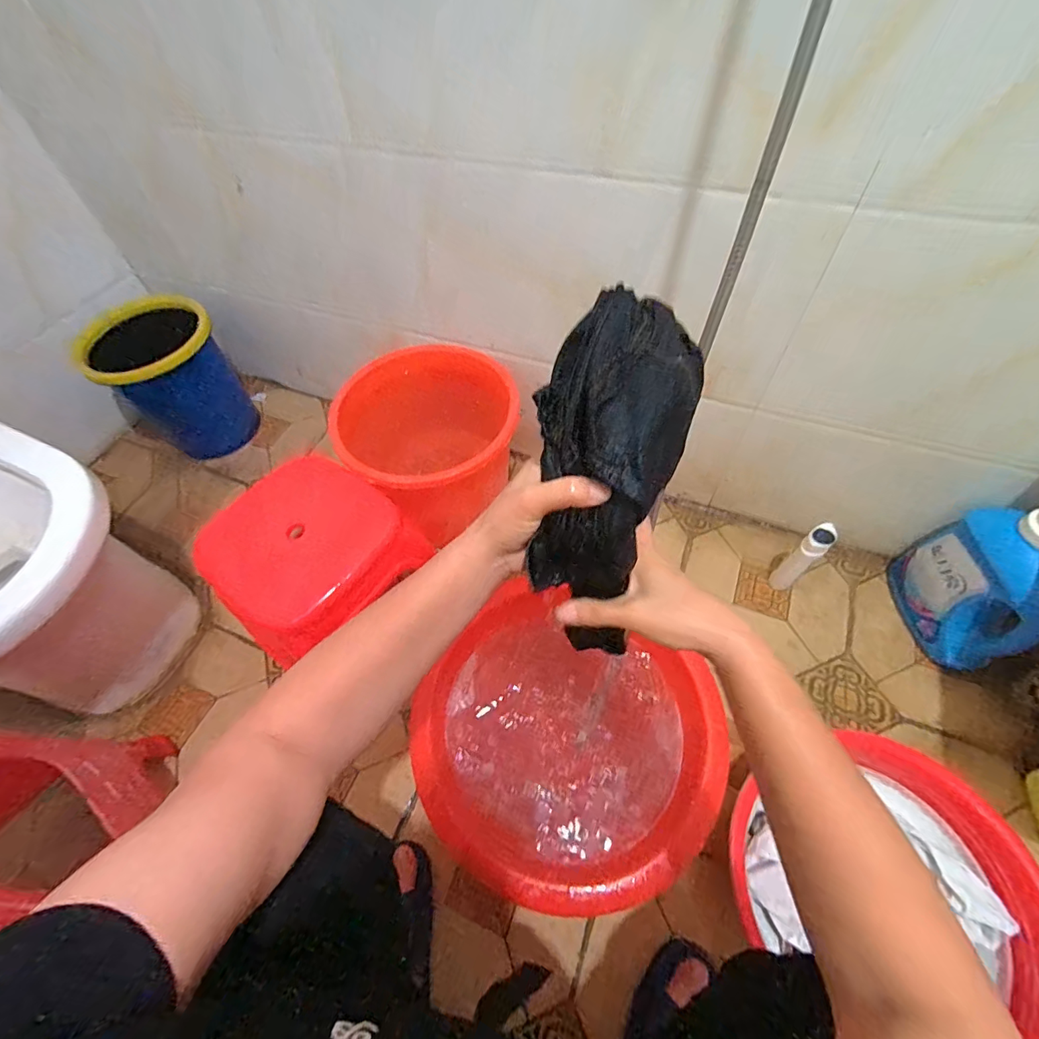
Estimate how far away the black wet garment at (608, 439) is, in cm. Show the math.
Endpoints: (659, 300), (541, 592)
Real span ≈ 24.7 cm
Span in the image = √((659 − 541)² + (592 − 300)²) = 315 px
Focal length ≈ 460 px
Depth = focal length × real span / span in the image = 460 × 24.7 / 315 = 36.1 cm
